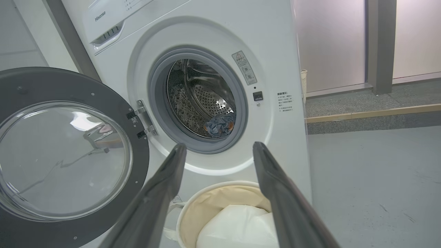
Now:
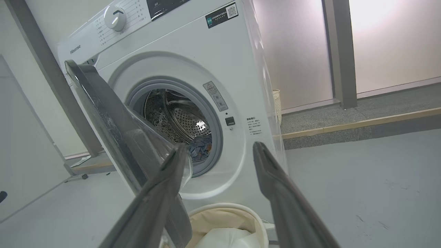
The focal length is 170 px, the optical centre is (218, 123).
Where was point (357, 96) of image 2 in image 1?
[393, 81]
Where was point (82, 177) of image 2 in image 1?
[104, 150]
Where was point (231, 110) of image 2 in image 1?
[260, 84]
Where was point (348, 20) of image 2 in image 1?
out of view
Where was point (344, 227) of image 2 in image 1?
[367, 215]
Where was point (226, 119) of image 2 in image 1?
[254, 94]
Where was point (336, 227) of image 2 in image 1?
[358, 214]
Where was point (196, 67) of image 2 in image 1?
[226, 34]
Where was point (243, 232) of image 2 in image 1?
[260, 210]
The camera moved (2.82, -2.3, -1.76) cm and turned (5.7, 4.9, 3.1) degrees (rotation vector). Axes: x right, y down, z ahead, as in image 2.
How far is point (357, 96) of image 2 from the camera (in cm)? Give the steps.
In image 1: (393, 81)
Lens distortion: too large to triangulate
Depth ≈ 109.7 cm
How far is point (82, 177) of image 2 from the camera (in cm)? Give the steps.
In image 1: (104, 150)
Lens distortion: small
Without the rotation = (104, 150) rotated by (-5.7, -4.9, -3.1) degrees = (81, 177)
Parallax in x = 81 - 82 = -1 px, too small to triangulate
Depth ≈ 183.2 cm
